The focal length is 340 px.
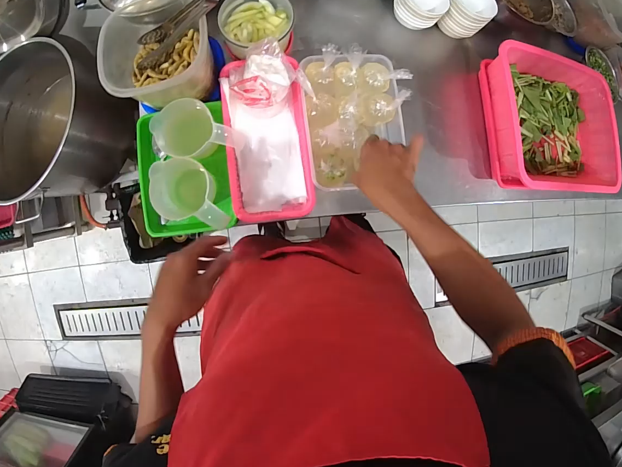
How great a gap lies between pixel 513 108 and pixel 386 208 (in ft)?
1.152

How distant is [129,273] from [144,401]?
1270 mm

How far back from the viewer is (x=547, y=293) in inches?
68.14

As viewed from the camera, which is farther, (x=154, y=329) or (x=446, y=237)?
(x=446, y=237)

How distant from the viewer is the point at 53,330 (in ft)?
4.823

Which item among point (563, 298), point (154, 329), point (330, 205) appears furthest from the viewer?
point (563, 298)

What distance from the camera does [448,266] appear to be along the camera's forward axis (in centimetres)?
40.2

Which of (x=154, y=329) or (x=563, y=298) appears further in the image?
(x=563, y=298)

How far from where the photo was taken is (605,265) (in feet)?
5.920

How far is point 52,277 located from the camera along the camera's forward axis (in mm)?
1439

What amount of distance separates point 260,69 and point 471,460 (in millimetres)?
517

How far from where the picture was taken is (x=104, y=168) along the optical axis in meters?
0.843

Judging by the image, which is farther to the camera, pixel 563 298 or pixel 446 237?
pixel 563 298

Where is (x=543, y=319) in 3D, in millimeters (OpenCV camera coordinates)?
(1514, 515, 1735)

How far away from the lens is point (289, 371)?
0.803 feet

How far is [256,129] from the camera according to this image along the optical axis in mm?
579

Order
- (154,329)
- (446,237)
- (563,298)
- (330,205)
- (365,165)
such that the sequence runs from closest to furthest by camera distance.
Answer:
(154,329) < (446,237) < (365,165) < (330,205) < (563,298)

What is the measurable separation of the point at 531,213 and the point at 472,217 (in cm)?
45.2

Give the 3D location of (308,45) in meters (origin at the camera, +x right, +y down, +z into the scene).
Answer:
(0.000, -0.371, 0.588)

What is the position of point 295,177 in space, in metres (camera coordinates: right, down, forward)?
(-0.027, -0.100, 0.601)

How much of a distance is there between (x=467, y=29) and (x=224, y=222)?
62.4cm

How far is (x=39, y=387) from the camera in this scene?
4.146 ft

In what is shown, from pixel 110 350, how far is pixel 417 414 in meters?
1.854
